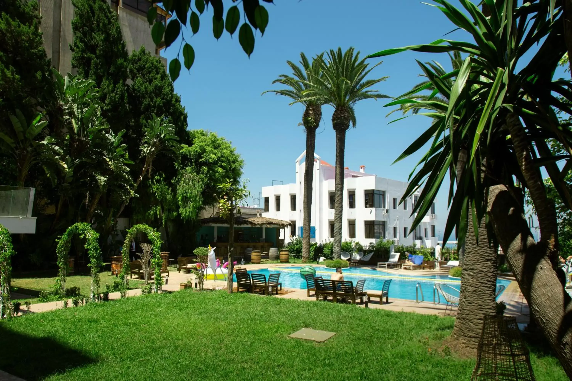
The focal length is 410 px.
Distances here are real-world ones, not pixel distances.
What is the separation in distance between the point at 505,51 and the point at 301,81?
26.3m

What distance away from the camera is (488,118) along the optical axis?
354cm

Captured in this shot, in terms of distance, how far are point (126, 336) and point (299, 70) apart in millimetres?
26011

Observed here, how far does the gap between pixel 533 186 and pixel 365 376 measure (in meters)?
4.85

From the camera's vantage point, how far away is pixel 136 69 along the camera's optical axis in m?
29.4

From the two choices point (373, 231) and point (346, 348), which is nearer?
point (346, 348)

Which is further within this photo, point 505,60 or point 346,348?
point 346,348

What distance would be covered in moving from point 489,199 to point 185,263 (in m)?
22.0

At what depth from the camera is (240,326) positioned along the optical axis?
1021 cm

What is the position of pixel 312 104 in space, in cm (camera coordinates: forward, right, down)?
(3180, 205, -666)

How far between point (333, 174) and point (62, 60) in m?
25.9

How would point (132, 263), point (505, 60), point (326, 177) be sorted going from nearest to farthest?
point (505, 60) → point (132, 263) → point (326, 177)

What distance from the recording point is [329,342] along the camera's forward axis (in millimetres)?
8812

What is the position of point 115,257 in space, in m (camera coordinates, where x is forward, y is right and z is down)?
(22.84, -9.41, 3.70)

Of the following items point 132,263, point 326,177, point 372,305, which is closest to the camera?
point 372,305

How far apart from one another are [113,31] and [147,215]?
12430mm

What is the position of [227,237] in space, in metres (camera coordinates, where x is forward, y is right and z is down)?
(37.59, -5.32, 4.28)

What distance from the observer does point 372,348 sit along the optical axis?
328 inches

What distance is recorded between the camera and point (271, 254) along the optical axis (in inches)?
1298

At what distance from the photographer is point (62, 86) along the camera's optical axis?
2227 cm

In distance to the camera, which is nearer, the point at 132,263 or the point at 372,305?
the point at 372,305

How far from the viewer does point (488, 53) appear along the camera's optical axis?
3.73 metres

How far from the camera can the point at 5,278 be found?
11.2 m
